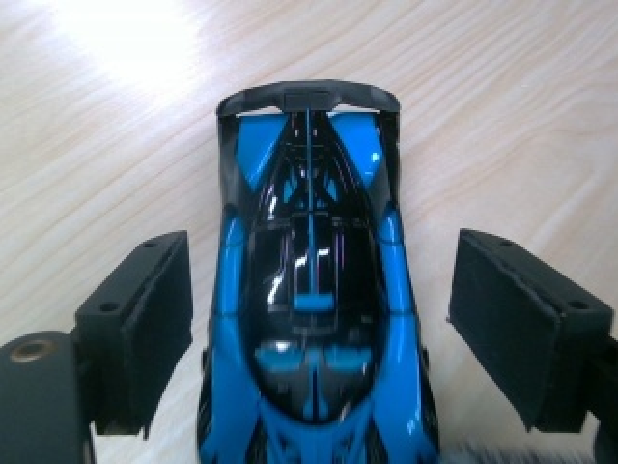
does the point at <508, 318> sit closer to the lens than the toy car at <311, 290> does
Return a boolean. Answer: true
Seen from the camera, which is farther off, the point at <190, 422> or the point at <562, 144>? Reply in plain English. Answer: Between the point at <190, 422> and the point at <562, 144>, the greater distance from the camera belongs to the point at <562, 144>.
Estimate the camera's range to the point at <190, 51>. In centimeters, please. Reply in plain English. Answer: The point at <190, 51> has a depth from the camera of 21.4 centimeters.
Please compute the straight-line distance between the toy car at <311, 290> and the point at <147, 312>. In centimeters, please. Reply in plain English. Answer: As the crow flies, the toy car at <311, 290> to the point at <147, 312> is 5.6 centimeters.
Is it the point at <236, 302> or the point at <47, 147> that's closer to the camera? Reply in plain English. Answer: Comparing how far the point at <236, 302> and the point at <47, 147> are from the camera, the nearer is the point at <236, 302>.
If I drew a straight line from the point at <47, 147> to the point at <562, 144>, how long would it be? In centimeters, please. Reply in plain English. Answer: The distance of the point at <47, 147> from the point at <562, 144> is about 23.2 centimeters.
